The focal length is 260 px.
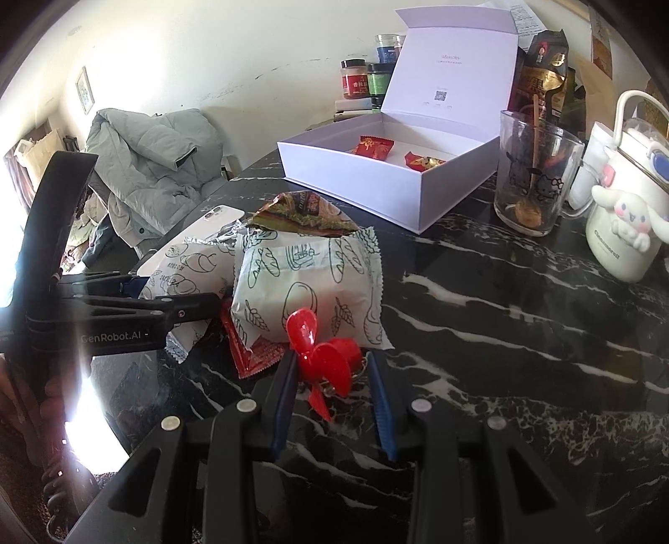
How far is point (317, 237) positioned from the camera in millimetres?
159

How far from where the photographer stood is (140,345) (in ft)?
0.342

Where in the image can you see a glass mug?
[533, 172]

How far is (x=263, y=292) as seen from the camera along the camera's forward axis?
13.9 centimetres

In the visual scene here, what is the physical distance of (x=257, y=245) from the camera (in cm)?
14.9

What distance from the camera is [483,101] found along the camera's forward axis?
0.251m

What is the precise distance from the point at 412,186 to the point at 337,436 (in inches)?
7.29

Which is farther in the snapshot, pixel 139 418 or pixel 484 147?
pixel 484 147

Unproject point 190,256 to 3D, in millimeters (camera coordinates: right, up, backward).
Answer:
(-102, 24, -165)

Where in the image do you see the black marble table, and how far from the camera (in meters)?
[523, 327], 0.140 meters

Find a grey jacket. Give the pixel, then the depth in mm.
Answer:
[155, 159], 595 mm

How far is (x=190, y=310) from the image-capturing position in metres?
0.150

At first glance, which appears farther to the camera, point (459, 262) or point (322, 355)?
point (459, 262)

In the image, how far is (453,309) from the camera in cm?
16.1

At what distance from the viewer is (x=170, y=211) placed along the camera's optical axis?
634 mm

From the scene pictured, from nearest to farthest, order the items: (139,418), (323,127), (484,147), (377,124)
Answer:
(139,418) → (484,147) → (323,127) → (377,124)

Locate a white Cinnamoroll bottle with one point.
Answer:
(627, 218)

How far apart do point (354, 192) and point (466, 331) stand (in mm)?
174

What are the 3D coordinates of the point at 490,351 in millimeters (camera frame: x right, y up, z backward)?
(99, -39, -136)

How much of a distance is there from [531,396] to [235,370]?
0.189 metres

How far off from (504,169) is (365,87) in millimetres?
476

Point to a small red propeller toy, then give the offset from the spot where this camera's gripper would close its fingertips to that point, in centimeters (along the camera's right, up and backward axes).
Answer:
(322, 356), offset (-0.5, 0.9, 2.5)

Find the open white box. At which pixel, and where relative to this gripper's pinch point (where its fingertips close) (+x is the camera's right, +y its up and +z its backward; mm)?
(393,168), offset (49, 136, -61)
